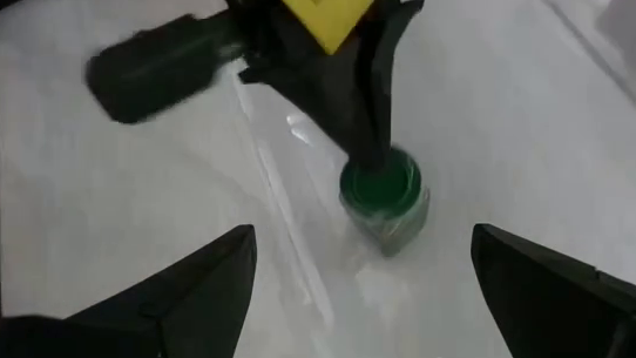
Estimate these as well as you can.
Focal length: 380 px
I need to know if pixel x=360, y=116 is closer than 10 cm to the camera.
no
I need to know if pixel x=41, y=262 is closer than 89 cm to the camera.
yes
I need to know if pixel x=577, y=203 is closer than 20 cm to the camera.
no
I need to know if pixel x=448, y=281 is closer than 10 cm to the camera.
no
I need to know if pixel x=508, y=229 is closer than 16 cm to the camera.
no
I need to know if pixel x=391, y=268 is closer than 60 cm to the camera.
yes
